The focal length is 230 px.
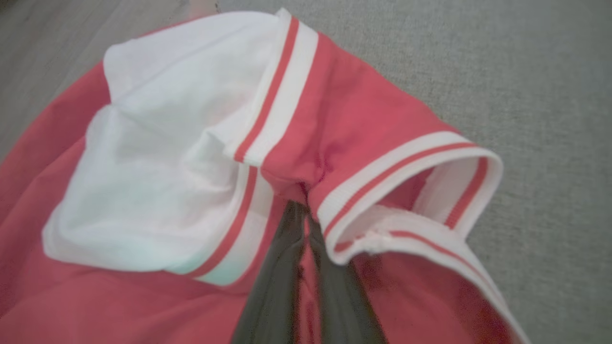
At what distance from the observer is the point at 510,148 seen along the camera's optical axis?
4.21 inches

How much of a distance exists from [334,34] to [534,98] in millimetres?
115

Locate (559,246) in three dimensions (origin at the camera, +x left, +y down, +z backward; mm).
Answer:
(-105, 27, -92)

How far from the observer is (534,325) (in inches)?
3.34

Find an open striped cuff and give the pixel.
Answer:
(458, 191)

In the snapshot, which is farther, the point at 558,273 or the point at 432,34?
the point at 432,34

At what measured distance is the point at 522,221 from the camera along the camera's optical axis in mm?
97

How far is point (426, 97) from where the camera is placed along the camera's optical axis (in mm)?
120

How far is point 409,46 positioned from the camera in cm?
13.3

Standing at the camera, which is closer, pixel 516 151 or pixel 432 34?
pixel 516 151

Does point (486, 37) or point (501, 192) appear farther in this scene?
point (486, 37)

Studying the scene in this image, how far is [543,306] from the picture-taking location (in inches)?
3.40

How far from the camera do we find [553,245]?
9.2cm

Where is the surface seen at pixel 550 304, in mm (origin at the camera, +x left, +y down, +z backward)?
(-96, 48, -86)

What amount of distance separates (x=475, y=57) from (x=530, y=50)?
1.35 inches

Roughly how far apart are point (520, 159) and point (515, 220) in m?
0.030

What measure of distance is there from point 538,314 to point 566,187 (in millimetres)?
57

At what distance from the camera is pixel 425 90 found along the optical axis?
0.122 m

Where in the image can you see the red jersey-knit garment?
(373,124)
